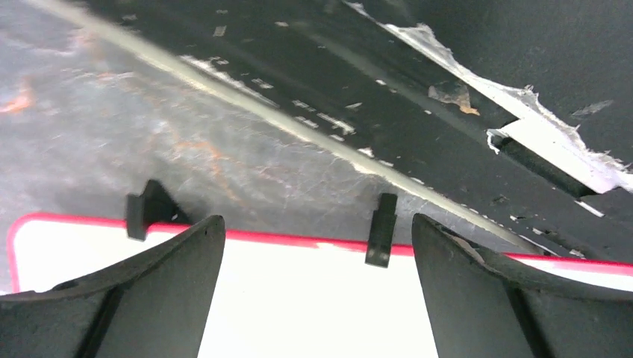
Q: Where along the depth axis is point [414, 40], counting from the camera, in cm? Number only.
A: 11.4
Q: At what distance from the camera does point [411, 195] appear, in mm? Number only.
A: 184
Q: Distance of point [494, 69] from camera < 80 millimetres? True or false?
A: false
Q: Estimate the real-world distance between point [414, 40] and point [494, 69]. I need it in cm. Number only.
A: 3.1
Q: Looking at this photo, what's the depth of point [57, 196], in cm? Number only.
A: 26.2
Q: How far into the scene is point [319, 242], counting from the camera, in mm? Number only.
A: 197
